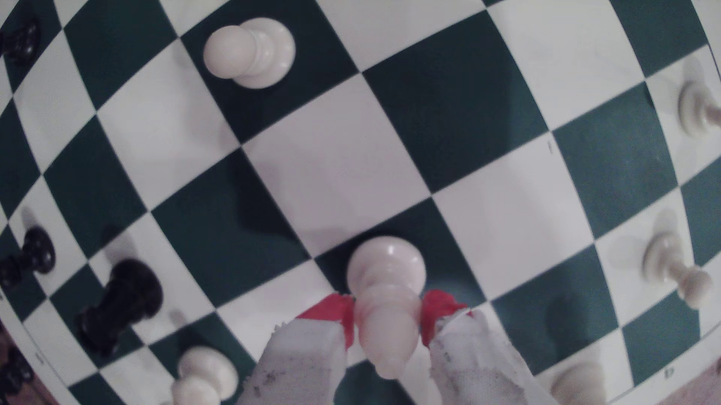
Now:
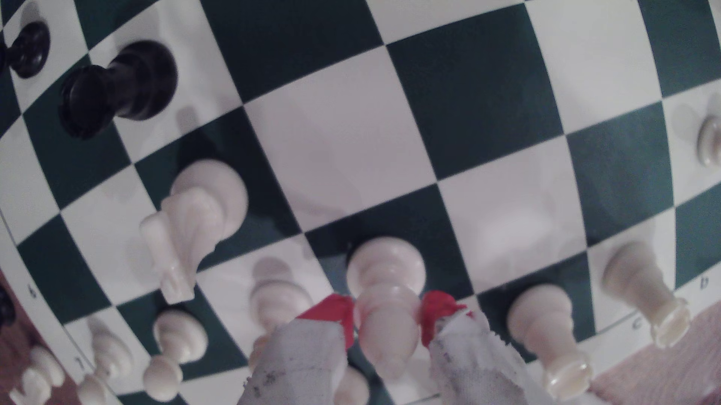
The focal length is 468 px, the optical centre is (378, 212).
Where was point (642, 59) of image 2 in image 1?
[569, 210]
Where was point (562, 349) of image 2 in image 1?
out of view
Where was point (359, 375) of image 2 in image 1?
out of view
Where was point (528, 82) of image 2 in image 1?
[446, 266]
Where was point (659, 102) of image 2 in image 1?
[592, 244]
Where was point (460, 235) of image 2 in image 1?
[407, 387]
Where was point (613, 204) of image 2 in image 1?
[550, 342]
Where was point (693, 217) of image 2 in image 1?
[645, 328]
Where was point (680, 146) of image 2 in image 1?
[621, 275]
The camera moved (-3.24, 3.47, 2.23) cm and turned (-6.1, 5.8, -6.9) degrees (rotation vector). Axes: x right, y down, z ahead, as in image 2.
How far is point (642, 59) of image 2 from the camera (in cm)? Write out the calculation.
In image 1: (569, 210)
Lens distortion: too large to triangulate
Estimated depth ≈ 10.2 cm
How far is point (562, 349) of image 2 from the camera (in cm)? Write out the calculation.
In image 1: out of view, so can't triangulate
Estimated depth ≈ 10.7 cm
